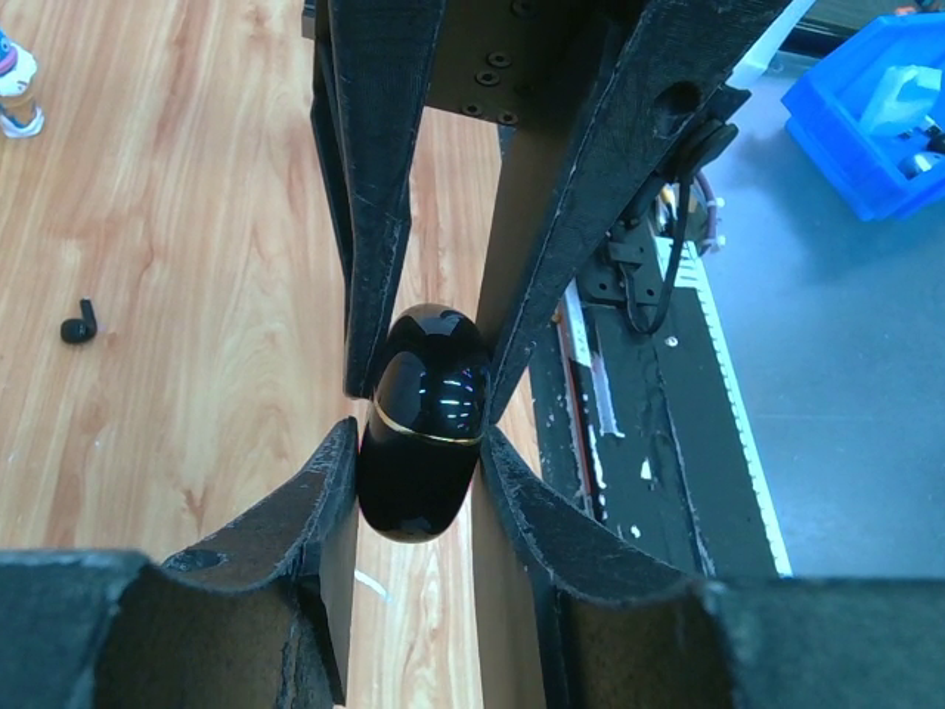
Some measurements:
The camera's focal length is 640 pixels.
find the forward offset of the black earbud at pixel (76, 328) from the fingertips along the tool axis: About 6.1 in.
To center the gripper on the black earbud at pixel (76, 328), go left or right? Left.
